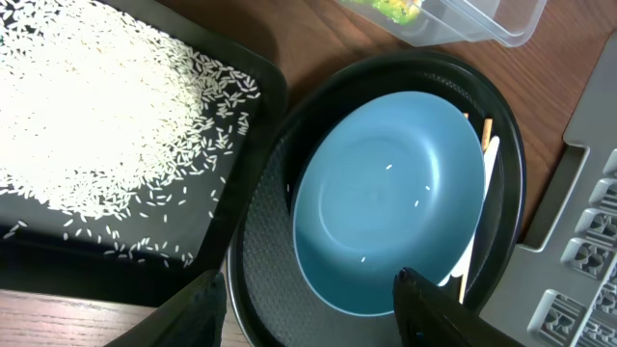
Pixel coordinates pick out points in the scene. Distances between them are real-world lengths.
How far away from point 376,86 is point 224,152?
0.149 metres

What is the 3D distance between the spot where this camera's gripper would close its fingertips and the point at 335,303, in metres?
0.197

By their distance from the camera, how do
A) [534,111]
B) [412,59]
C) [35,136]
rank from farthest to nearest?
[534,111] > [412,59] > [35,136]

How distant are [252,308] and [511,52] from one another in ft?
1.271

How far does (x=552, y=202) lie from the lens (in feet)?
1.341

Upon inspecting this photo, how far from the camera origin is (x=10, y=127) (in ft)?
0.631

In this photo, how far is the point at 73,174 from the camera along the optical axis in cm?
21.1

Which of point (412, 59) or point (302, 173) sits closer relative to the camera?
point (302, 173)

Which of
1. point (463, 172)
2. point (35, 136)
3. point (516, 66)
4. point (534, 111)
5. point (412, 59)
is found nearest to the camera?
point (35, 136)

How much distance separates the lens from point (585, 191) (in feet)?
1.244

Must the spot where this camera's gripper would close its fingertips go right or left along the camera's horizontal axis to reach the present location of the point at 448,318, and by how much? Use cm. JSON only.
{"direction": "right", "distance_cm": 3.0}

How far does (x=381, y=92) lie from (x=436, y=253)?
6.81 inches

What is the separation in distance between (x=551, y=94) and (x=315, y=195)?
0.342 meters

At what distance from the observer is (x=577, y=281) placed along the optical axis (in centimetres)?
36.0

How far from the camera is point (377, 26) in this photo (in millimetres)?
276

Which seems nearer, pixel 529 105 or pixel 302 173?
pixel 302 173

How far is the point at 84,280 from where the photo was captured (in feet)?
0.706

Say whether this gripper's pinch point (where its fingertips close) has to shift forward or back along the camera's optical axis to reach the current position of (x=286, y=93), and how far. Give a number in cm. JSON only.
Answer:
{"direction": "forward", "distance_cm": 13.7}

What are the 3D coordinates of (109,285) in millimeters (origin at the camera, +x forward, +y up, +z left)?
(221, -79, 144)

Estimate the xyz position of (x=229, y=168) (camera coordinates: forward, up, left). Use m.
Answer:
(0.251, 0.005, 0.065)

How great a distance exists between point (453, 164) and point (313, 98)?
15.8cm

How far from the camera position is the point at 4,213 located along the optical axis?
0.659 feet

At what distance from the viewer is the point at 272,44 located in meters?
0.245

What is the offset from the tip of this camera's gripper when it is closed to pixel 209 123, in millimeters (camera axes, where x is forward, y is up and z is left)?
(142, 72, 76)

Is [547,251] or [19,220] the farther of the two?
[547,251]

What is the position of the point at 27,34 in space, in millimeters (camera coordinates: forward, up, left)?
(186, 84, 170)

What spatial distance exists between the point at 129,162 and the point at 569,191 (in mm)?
490
